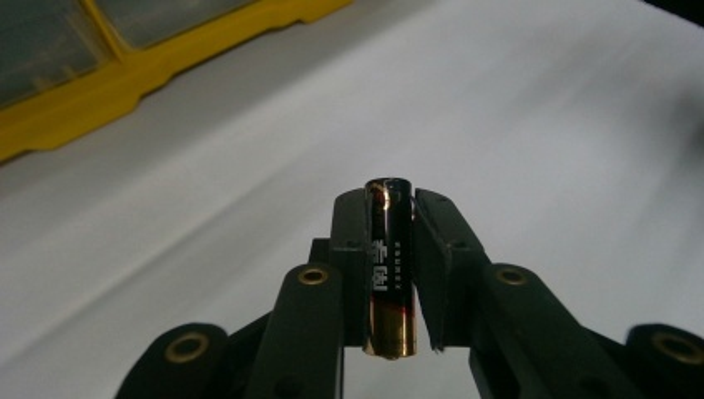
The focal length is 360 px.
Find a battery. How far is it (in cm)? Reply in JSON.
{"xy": [389, 343], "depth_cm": 8.6}
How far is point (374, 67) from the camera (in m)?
0.257
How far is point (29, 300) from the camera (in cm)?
16.2
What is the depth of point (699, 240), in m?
0.204
